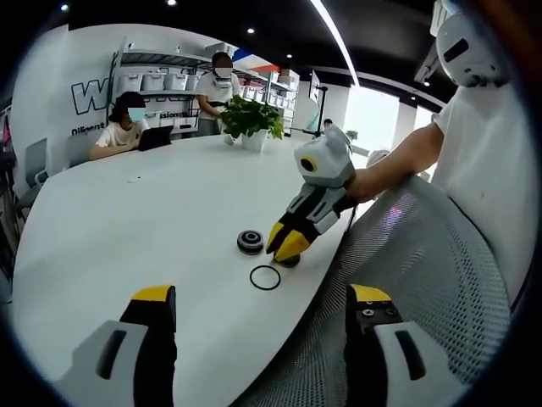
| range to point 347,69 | 3447 mm. |
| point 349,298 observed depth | 91 mm. |
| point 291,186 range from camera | 562 mm. |
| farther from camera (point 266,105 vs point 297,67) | Point 297,67. |
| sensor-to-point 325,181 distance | 245 mm. |
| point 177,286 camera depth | 200 mm. |
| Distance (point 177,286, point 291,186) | 445 mm. |
